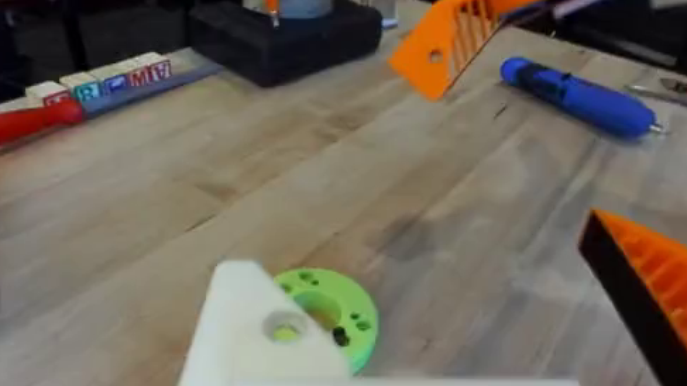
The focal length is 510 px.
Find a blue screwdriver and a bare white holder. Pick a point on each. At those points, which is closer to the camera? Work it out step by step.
Blue screwdriver: pixel (579, 95), depth ≈ 63.5 cm
Bare white holder: pixel (254, 348), depth ≈ 10.6 cm
Comparison: 10.6 < 63.5
Closer to the camera: bare white holder
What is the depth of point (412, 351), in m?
0.347
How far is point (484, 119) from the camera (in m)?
0.632
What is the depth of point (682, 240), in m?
0.473
